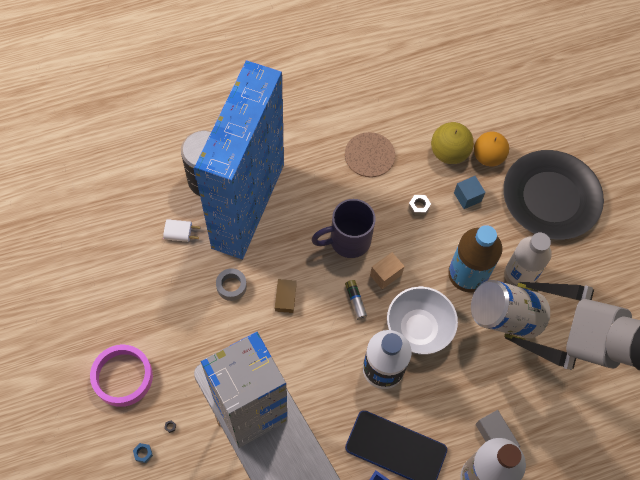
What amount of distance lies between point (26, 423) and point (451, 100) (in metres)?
0.92

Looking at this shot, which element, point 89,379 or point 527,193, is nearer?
point 89,379

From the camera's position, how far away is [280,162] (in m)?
1.52

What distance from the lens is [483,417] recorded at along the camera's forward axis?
4.451ft

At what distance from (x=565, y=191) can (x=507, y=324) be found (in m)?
0.34

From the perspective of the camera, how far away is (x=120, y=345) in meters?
1.40

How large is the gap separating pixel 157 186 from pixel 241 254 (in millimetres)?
206

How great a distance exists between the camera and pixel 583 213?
1531mm

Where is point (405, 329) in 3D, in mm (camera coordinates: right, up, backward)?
(139, -146, -1441)

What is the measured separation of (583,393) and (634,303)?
0.609 ft

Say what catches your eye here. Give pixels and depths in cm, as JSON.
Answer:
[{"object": "bottle", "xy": [528, 259], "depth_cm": 138.8}]

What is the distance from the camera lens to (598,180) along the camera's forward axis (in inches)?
61.08

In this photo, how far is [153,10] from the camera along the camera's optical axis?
1696 mm

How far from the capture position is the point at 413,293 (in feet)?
4.73

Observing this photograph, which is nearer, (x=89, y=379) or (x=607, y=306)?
(x=607, y=306)

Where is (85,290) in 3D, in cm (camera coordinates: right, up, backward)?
(-38.7, -8.3, -145.8)

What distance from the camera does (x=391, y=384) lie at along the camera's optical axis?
1.38 metres

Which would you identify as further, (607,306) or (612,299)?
(612,299)
